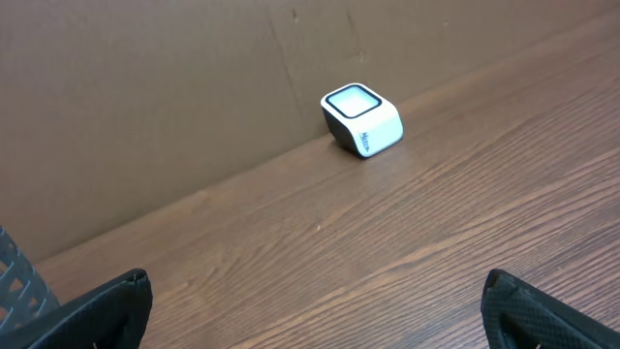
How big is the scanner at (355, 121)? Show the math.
True size ≈ 10.9 cm
Endpoints: (333, 133), (392, 104)
Size in the image = √((392 - 333)² + (133 - 104)²) = 66 px
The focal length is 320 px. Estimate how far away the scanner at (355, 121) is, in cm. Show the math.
Distance from the camera = focal length × true size / size in the image = 320 × 10.9 / 66 = 52.8 cm
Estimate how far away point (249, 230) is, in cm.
44.4
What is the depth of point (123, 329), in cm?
8.1
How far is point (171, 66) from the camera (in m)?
0.537
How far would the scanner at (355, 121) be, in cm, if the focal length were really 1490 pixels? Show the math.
Distance from the camera = focal length × true size / size in the image = 1490 × 10.9 / 66 = 246.1 cm
